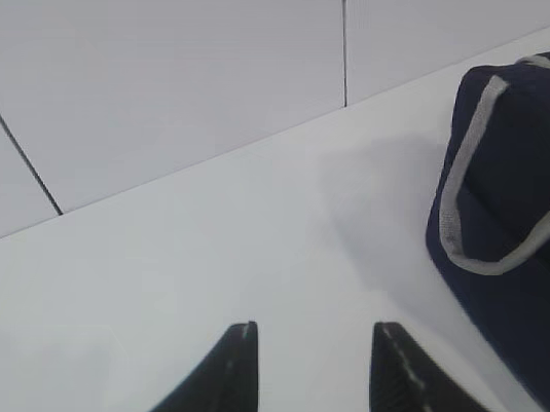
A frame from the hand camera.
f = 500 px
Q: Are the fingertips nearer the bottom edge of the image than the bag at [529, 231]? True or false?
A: true
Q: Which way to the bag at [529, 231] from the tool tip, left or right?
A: right
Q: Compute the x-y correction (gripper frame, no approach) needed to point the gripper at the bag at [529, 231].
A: right by 15.0 cm, then down by 5.3 cm
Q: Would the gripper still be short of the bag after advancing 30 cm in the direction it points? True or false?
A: false
